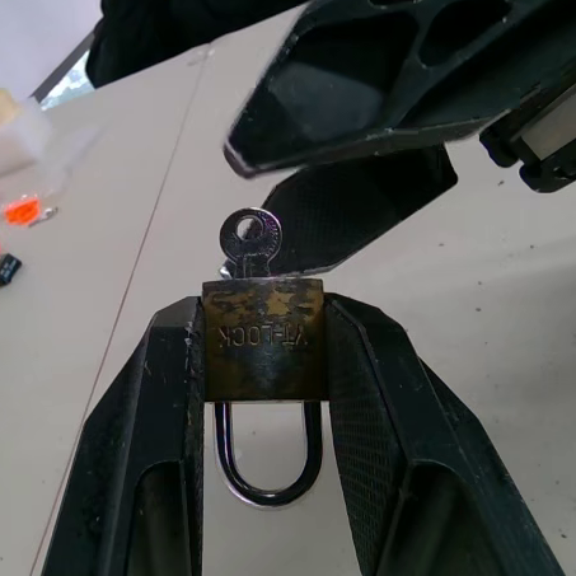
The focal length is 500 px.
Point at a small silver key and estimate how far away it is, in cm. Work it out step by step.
Position in the image: (249, 248)
Endpoints: (220, 242), (280, 242)
Apparent size = 280 - 220 = 60 px
True size: about 1.2 cm
Distance from the camera = focal length * true size / apparent size = 500 * 1.2 / 60 = 10.0 cm
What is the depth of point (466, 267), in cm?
24.1
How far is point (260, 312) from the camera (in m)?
0.093
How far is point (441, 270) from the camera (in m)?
0.246
